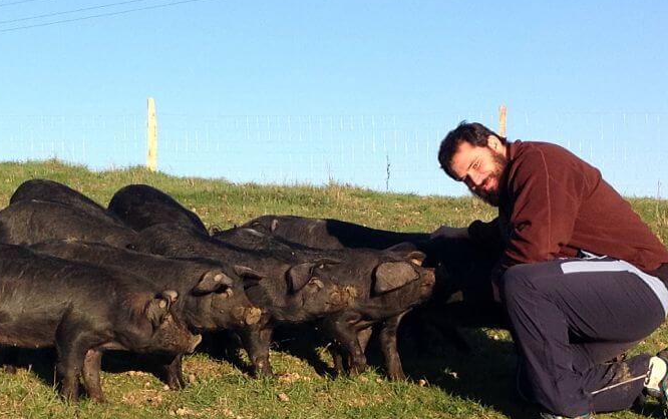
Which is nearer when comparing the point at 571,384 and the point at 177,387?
the point at 571,384

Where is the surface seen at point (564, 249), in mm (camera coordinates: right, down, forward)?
(1405, 242, 6141)

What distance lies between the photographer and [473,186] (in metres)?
6.19

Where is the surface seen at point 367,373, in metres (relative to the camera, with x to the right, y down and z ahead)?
(0.25, 1.24, 7.57)

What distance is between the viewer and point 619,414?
6597 mm

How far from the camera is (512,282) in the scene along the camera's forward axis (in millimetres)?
5936

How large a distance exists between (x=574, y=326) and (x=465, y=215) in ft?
27.9

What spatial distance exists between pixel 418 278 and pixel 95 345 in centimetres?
251

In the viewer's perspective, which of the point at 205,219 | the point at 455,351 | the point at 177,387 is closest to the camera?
the point at 177,387

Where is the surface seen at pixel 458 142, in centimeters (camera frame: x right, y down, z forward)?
(74, -40, 597)

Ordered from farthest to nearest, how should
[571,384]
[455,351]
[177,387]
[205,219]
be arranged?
[205,219], [455,351], [177,387], [571,384]

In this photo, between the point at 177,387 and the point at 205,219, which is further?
the point at 205,219

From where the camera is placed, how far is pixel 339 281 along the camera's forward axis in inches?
300

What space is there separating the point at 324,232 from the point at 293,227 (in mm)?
402

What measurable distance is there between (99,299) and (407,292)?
2369mm

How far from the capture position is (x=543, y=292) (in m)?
5.89

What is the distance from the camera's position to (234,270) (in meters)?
7.36

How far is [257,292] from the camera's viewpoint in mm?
7607

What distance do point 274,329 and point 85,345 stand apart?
74.5 inches

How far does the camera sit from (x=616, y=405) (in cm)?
627

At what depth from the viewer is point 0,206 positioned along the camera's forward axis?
13524mm

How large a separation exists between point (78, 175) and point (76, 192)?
6.20 m

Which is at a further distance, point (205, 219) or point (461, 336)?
point (205, 219)
